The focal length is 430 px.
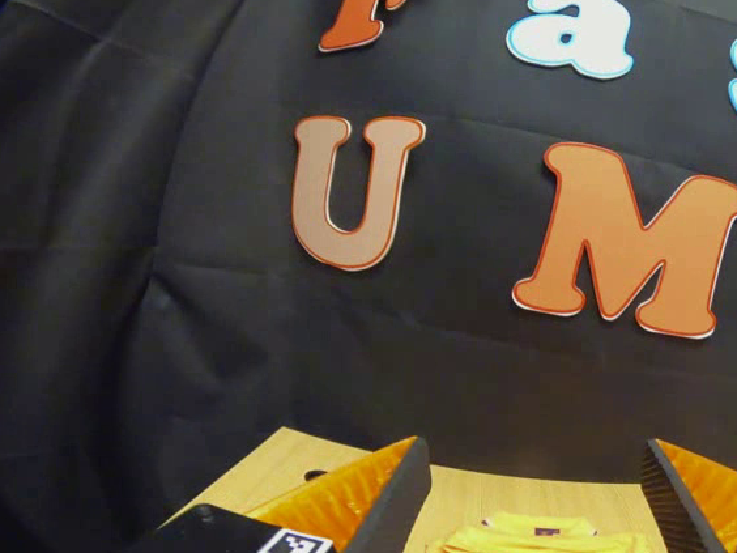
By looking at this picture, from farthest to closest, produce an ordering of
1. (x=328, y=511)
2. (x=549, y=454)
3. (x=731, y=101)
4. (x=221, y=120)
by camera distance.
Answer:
(x=221, y=120)
(x=549, y=454)
(x=731, y=101)
(x=328, y=511)

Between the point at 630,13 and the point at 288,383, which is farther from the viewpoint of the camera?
the point at 288,383

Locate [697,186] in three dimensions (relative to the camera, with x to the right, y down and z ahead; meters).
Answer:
(0.526, -0.177, 0.515)

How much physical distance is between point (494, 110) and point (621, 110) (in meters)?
0.23

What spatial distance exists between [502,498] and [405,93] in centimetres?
88.1

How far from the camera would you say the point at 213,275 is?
0.86 metres

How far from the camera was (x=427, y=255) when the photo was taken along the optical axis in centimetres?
74.9

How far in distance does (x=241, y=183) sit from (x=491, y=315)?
595 millimetres

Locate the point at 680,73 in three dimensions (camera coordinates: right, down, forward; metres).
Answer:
(0.506, -0.425, 0.504)

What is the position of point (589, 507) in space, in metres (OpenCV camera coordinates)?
(0.354, 0.500, 0.586)

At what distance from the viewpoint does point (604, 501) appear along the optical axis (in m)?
0.60

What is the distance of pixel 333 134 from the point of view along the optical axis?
798 millimetres

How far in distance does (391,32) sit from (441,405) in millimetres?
856

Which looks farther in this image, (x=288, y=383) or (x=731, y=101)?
(x=288, y=383)

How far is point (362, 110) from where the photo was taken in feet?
2.54

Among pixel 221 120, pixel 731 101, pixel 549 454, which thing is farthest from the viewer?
pixel 221 120

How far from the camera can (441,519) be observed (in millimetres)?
590

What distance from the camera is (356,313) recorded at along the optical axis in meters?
0.82

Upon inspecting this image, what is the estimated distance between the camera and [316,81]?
31.86 inches

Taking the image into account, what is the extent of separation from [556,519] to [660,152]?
75.5 centimetres

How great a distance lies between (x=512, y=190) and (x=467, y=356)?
351mm

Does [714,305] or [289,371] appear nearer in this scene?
[714,305]

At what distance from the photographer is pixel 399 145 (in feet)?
2.45
